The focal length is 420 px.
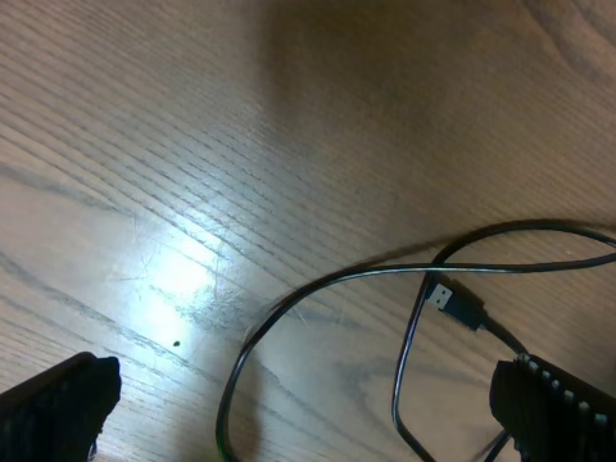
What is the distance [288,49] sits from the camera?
20.7 cm

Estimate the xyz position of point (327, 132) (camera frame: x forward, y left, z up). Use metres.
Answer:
(0.220, -0.011, 0.052)

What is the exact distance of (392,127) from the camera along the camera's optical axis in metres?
0.221

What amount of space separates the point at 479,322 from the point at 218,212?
0.168 m

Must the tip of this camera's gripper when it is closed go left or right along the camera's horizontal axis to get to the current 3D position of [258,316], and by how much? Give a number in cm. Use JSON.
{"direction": "left", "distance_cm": 2.9}

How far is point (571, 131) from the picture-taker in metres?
0.226

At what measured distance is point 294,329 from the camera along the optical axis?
0.254m

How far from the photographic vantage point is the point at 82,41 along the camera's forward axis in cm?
20.2

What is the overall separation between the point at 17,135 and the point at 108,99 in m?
0.052

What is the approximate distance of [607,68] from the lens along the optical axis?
0.712ft

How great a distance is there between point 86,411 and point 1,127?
0.189 meters

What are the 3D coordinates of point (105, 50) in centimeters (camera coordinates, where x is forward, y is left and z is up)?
(20.4, 9.9, 8.9)

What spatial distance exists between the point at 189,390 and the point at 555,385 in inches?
9.20

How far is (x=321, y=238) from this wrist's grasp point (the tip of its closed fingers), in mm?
146

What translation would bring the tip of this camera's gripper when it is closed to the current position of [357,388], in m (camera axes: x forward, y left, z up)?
(0.174, -0.033, -0.068)

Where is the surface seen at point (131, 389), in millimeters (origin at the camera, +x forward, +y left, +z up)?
(262, 111, -100)

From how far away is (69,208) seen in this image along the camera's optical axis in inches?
8.91

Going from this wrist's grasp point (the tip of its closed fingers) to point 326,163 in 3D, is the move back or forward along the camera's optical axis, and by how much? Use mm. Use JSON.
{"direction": "forward", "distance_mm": 130}

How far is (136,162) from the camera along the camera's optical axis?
0.221 metres

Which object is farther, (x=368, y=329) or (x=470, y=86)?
(x=368, y=329)

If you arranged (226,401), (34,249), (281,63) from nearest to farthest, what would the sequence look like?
(281,63) → (34,249) → (226,401)

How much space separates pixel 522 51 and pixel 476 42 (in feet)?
0.083

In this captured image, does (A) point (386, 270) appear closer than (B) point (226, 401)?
Yes

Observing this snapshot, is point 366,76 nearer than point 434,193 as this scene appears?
Yes

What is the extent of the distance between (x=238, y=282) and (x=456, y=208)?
132 millimetres

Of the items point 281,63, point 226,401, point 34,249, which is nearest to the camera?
point 281,63

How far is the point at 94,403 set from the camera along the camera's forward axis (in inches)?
3.61
